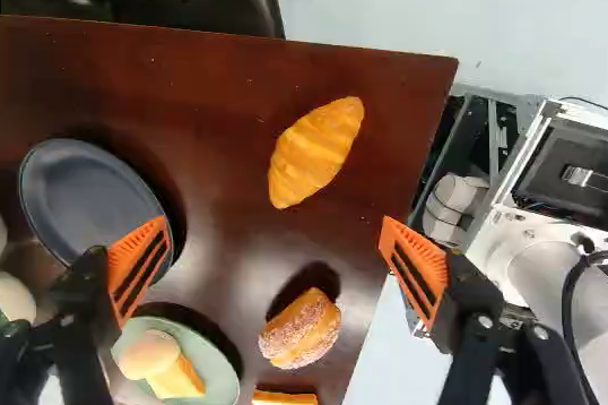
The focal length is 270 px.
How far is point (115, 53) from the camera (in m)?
0.304
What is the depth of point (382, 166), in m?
0.285
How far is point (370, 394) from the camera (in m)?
1.462
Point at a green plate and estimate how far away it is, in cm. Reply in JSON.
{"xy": [214, 368], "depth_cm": 46.9}
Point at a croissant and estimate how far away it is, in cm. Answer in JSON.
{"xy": [312, 149], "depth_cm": 25.3}
